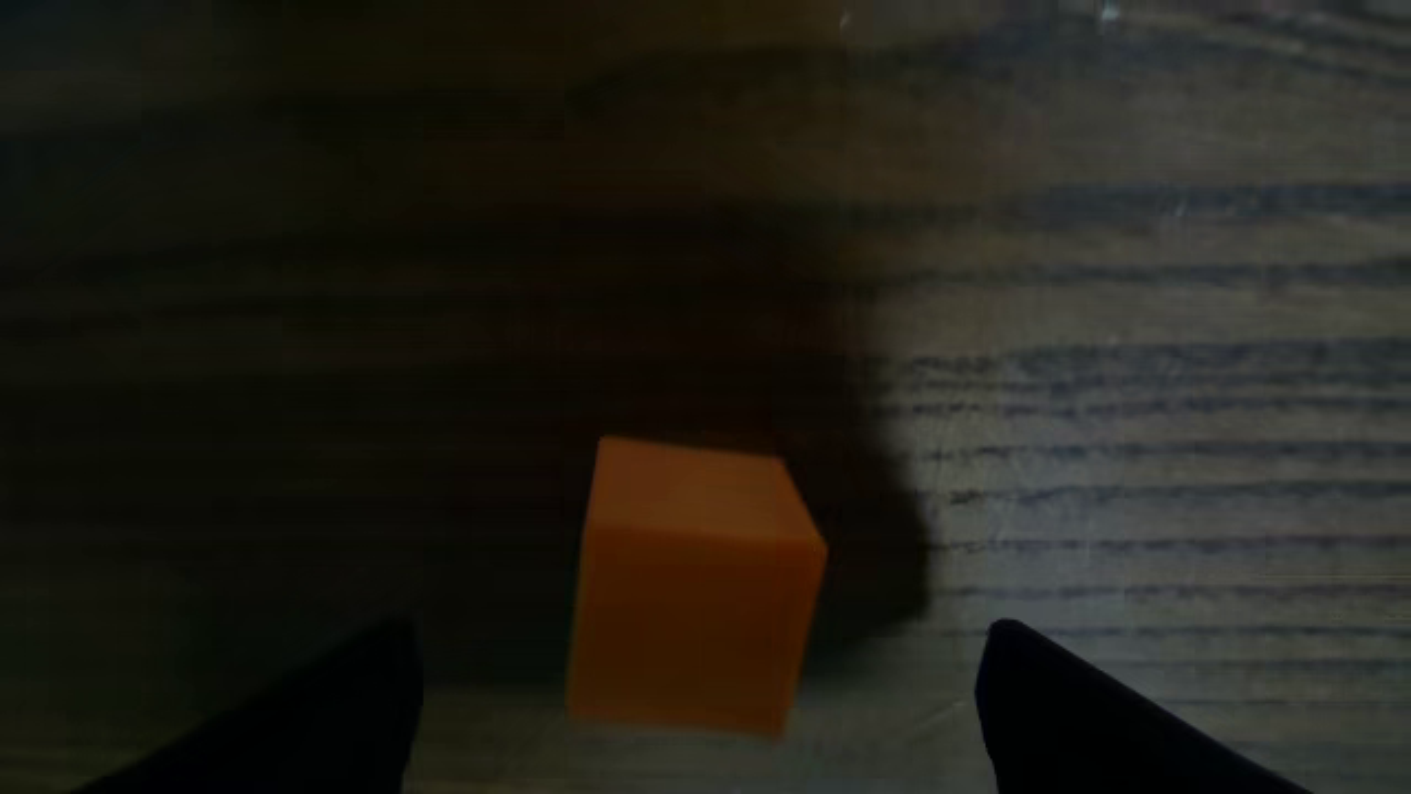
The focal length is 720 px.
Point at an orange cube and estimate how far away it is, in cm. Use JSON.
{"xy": [702, 543], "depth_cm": 7.5}
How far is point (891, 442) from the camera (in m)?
0.101
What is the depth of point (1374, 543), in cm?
11.1
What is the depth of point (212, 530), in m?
0.098
